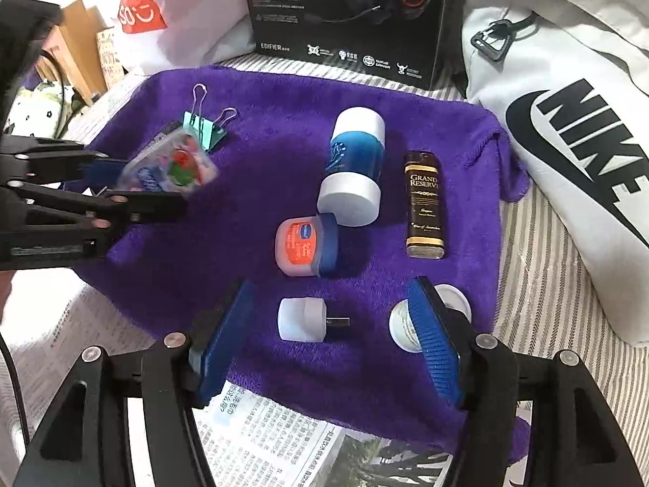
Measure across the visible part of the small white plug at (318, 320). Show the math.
True size ≈ 3.5 cm
Opposite edges: (277, 320), (349, 320)
Size in the image = 349 - 277 = 72 px
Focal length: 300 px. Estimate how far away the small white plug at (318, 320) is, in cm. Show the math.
Distance from the camera = focal length * true size / size in the image = 300 * 3.5 / 72 = 14.6 cm
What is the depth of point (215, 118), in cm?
25.6
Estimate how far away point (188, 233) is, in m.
0.190
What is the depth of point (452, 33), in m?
0.230
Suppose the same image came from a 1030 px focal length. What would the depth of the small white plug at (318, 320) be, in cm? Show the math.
Distance from the camera = focal length * true size / size in the image = 1030 * 3.5 / 72 = 50.1 cm
